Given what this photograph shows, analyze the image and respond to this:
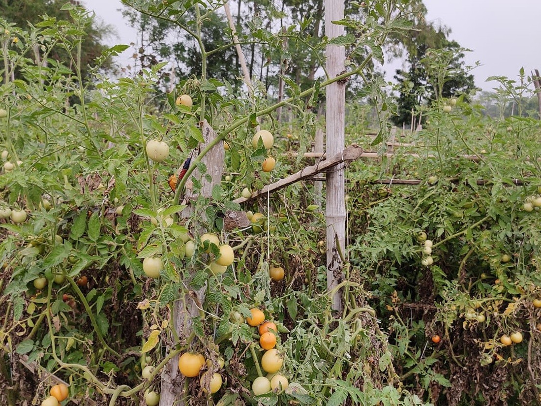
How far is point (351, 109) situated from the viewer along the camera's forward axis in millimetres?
3700

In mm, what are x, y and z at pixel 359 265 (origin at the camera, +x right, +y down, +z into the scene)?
(481, 336, 2160)

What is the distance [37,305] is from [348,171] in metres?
1.80

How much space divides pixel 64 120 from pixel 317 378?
1.88 metres

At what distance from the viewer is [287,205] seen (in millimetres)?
1463

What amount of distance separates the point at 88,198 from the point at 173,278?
29.1 inches

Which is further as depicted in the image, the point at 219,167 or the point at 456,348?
the point at 456,348

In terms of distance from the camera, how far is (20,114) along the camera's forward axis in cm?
146

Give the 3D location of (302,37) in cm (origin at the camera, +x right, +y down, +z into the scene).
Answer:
(8, -44, 105)

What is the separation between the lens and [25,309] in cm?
148

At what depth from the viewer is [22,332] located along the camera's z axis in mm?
1360

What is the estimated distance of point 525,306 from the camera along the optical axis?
175cm

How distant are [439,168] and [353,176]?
43 cm

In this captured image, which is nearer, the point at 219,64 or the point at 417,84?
the point at 417,84

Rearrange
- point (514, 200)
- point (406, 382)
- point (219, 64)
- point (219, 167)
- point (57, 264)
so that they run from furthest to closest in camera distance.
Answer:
point (219, 64), point (406, 382), point (514, 200), point (57, 264), point (219, 167)

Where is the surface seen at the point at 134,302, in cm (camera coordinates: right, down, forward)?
(-51, 37, 146)

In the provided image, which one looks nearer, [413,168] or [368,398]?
[368,398]

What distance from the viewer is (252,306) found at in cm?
108

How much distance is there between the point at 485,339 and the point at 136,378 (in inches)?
60.6

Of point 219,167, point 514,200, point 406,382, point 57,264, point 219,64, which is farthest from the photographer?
point 219,64

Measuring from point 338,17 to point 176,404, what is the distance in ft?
4.14

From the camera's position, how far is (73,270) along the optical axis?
1.29m

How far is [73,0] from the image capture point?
2510mm
